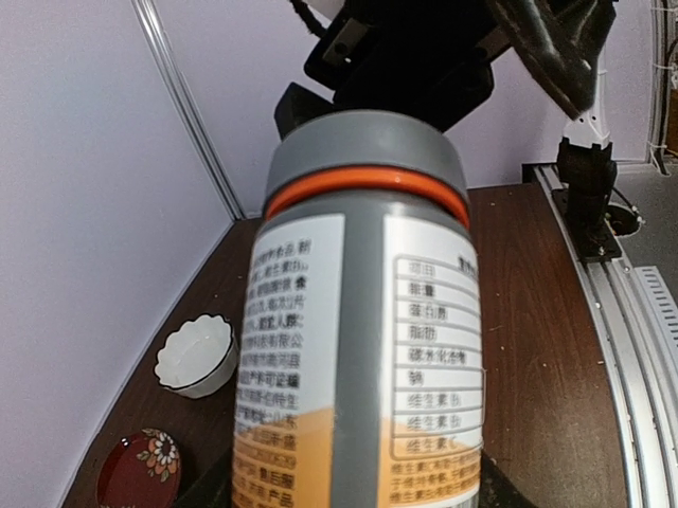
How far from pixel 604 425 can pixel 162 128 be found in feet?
2.983

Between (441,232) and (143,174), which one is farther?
(143,174)

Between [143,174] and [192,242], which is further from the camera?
[192,242]

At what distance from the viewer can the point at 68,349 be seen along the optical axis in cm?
44.4

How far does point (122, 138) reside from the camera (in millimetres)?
576

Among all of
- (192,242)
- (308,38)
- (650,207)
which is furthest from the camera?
(192,242)

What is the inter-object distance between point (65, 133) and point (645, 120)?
3.624 feet

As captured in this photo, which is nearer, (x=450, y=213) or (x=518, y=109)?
(x=450, y=213)

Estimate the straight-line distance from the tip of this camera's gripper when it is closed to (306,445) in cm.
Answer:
5.2

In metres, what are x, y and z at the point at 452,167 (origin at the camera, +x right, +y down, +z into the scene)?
(0.022, -0.021, 0.072)

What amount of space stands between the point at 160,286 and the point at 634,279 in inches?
32.26

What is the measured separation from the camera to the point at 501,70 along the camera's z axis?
0.562 m

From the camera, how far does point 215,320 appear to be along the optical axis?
51.2 cm

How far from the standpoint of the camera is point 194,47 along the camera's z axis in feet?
2.112

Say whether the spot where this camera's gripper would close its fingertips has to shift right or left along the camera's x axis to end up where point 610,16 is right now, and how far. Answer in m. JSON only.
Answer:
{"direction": "right", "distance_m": 0.077}

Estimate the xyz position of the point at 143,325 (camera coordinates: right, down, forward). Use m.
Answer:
(-0.393, 0.117, 0.602)

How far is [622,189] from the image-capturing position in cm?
52.2

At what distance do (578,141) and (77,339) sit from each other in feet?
2.674

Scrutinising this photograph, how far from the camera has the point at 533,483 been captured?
25.7 centimetres

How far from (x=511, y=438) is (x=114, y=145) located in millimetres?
774

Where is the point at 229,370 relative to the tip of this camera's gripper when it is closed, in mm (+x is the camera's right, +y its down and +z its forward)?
(-164, 93, 363)

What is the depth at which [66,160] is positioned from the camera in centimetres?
46.0

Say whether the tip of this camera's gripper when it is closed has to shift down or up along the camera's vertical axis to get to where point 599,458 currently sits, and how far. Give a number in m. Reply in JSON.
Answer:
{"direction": "down", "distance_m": 0.132}

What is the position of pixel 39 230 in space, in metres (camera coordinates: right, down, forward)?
(-0.485, -0.054, 0.414)

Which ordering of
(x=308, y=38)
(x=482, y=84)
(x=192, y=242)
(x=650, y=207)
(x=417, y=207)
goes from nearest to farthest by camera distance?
(x=417, y=207) → (x=482, y=84) → (x=650, y=207) → (x=308, y=38) → (x=192, y=242)

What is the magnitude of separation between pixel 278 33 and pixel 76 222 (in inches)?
20.40

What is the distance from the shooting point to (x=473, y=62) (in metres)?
0.118
